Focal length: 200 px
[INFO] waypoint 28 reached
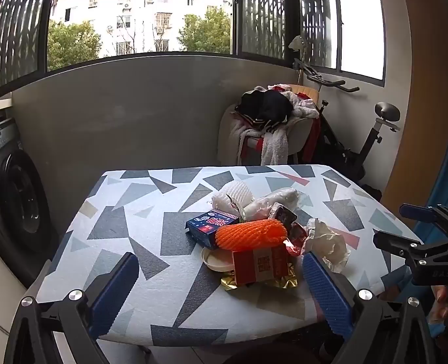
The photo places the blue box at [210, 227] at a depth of 37.6 centimetres.
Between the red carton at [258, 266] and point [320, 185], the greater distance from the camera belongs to point [320, 185].
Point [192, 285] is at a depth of 31.8 centimetres.
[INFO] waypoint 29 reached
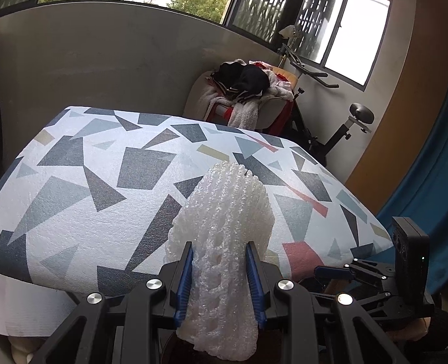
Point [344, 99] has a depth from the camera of 139.3 centimetres.
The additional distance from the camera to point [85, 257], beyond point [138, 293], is 12.6 centimetres.
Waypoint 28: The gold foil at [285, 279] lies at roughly 31.0 centimetres from the camera.
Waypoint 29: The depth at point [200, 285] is 9.7 centimetres.
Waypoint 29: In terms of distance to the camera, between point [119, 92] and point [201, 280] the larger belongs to point [119, 92].
